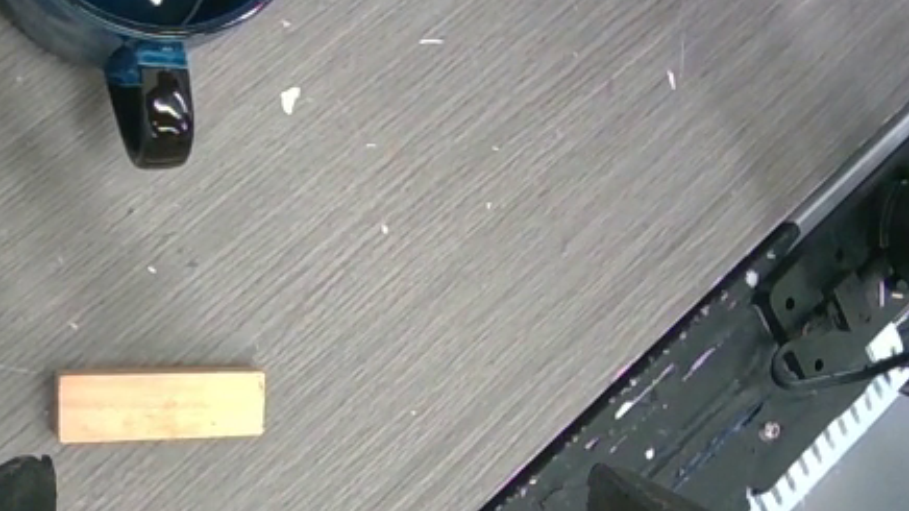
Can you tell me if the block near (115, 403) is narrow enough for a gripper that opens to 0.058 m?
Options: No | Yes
Yes
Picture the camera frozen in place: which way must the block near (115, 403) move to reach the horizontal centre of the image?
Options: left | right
right
